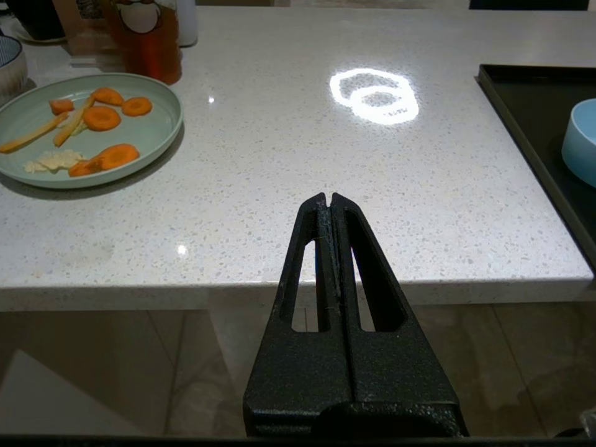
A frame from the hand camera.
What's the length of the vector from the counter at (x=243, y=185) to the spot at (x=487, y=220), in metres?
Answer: Estimated: 0.236 m.
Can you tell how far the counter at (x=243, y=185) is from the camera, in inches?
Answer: Roughly 16.0 in from the viewpoint.
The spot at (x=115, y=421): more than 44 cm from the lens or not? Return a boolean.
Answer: True
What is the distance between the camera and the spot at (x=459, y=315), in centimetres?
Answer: The camera is 129.9 cm from the spot at (x=459, y=315).
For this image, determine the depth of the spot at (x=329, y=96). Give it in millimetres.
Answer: 530 mm, roughly.
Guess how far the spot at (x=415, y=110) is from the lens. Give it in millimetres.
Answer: Close to 511 mm.
